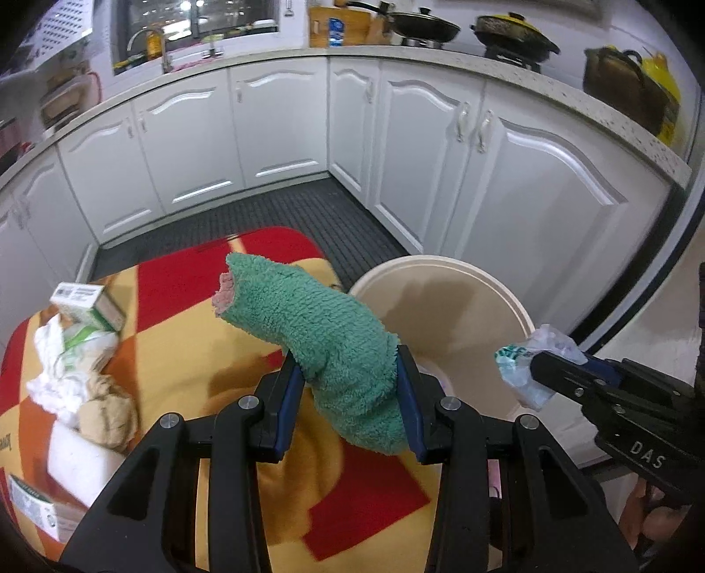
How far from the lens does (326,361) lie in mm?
96

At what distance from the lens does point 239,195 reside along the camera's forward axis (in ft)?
4.216

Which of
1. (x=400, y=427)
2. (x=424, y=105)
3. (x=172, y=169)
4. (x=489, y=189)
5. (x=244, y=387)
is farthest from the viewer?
(x=172, y=169)

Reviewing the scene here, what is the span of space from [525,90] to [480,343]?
496 millimetres

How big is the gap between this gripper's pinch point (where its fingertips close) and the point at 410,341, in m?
0.402

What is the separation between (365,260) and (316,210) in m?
0.404

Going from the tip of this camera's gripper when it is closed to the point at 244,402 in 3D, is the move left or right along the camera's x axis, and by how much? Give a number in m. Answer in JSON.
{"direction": "left", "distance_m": 0.032}

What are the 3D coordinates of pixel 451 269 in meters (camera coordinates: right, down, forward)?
(0.150, -0.026, 0.381)

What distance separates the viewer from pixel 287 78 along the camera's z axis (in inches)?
36.96

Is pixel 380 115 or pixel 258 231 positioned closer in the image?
pixel 258 231

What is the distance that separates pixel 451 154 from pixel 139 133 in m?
1.246

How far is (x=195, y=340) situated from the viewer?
204 millimetres

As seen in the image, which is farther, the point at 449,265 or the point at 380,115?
the point at 380,115

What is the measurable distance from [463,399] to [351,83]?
1.140 meters

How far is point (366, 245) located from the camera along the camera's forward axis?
107.0 centimetres

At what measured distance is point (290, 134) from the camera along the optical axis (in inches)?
45.98

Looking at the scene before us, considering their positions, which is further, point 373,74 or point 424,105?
point 373,74

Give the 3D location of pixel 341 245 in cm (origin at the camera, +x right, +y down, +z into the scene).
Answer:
(-3.2, -16.5, 107.2)

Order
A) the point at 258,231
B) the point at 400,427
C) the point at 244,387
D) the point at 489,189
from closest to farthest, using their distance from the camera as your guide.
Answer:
the point at 400,427 < the point at 244,387 < the point at 258,231 < the point at 489,189

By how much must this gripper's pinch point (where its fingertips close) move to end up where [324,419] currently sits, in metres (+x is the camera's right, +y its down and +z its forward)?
(-0.017, 0.057, 0.041)

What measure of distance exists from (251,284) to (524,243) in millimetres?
592

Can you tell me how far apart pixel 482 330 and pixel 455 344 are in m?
0.079

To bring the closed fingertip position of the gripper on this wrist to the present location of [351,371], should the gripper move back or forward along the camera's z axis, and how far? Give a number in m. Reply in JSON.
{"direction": "back", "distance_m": 0.036}

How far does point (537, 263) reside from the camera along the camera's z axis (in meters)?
0.484

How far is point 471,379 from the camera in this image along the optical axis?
0.438 meters

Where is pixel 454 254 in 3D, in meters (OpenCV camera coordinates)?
(0.303, -0.097, 0.746)

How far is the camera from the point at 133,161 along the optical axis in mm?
850
